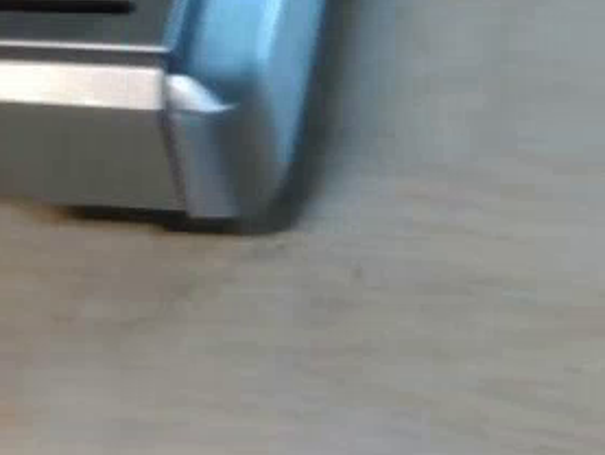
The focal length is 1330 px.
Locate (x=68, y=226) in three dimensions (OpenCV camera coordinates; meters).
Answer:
(-0.068, 0.000, 0.406)

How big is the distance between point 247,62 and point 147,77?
0.026 meters

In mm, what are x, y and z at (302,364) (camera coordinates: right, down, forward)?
(0, 37, 365)

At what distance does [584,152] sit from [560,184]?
0.013 m

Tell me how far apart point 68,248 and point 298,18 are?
0.308 feet

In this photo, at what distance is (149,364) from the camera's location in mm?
374

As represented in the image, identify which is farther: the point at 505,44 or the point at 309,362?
the point at 505,44

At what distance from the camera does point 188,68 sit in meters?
0.357

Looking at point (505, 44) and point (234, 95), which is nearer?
point (234, 95)

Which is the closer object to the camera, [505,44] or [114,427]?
[114,427]

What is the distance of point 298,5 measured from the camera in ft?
1.266

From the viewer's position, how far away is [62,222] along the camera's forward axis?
40.7cm

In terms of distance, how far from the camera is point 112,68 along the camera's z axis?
36.1 centimetres

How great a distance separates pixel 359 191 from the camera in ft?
1.291

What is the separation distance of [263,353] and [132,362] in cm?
3.6

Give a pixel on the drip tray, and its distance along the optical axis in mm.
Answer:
(215, 97), 355 mm

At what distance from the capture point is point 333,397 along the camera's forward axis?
358 mm

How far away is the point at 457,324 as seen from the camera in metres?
0.363
